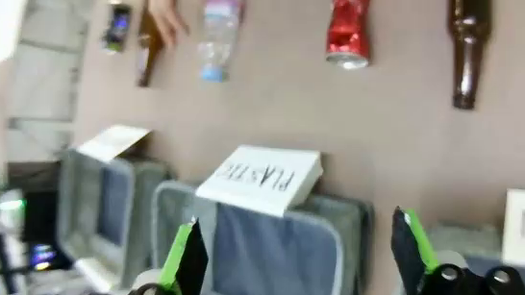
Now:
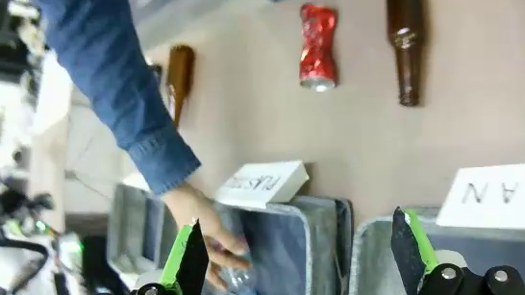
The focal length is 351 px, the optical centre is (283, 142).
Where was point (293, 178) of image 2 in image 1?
[310, 176]
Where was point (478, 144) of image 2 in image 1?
out of view
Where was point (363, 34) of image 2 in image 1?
[408, 10]
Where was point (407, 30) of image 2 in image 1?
[474, 20]
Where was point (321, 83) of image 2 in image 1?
[350, 60]
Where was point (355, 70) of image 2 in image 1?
[393, 52]
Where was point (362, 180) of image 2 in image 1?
[390, 183]
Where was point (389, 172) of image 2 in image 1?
[425, 179]
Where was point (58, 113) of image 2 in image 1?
[2, 54]
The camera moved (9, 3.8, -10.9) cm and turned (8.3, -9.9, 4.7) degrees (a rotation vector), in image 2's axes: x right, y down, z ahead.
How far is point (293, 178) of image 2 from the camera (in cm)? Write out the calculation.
Match in image 1: (310, 176)
Lens distortion: small
With the camera's turn undone = (310, 176) rotated by (-8.3, 9.9, -4.7) degrees = (379, 225)
Parallax in x = 379 − 293 = 86 px
Pixels from centre = 379 − 283 = 96 px
Depth = (focal length × move right − pixels from centre × move ahead) ÷ parallax = (351 × 9 − 96 × (-10.9)) ÷ 86 = (3159 − (-1046.4)) ÷ 86 = 4205.4 ÷ 86 = 48.9 cm
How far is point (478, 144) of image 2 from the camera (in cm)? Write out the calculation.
Match in image 1: out of view, so can't triangulate
Depth ≈ 36.9 cm
